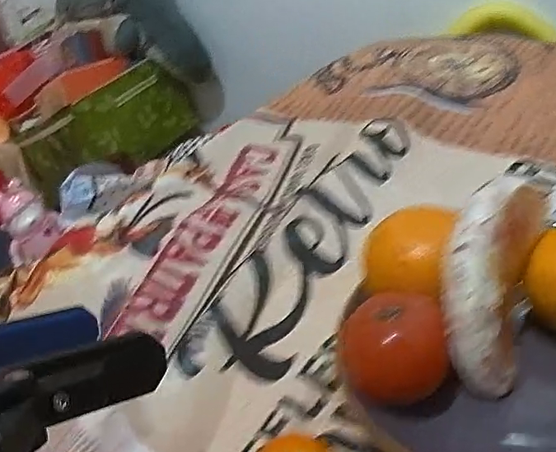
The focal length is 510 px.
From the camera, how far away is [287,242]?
1.165 feet

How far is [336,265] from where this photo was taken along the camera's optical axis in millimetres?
331

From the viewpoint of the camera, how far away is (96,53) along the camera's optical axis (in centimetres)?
146.8

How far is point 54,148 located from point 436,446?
1.550 m

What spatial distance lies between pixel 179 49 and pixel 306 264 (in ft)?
4.483

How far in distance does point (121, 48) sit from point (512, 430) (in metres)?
1.577

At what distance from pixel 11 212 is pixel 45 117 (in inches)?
25.58

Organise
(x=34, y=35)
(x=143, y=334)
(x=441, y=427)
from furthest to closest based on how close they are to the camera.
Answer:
(x=34, y=35), (x=441, y=427), (x=143, y=334)

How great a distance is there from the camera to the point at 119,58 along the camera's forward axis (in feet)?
4.937

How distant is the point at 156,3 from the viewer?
1447 millimetres

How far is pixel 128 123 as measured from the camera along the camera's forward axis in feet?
4.893

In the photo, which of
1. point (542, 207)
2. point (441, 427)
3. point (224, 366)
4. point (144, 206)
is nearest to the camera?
point (441, 427)

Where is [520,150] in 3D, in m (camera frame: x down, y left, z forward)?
(-0.071, -0.194, 0.388)

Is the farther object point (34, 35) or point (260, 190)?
point (34, 35)

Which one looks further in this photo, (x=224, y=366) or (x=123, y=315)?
(x=123, y=315)

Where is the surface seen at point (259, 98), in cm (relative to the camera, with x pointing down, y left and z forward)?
(-41.4, 7.2, 162.6)

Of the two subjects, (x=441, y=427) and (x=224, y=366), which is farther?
(x=224, y=366)

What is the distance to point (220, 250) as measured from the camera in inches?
15.34

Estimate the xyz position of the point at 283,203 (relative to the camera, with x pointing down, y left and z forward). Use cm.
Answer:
(-1.8, -0.4, 42.4)

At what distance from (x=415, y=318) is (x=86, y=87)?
1435mm

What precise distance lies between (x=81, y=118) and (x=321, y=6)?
0.724 metres

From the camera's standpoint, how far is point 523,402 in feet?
0.654

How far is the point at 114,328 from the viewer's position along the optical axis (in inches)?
13.09
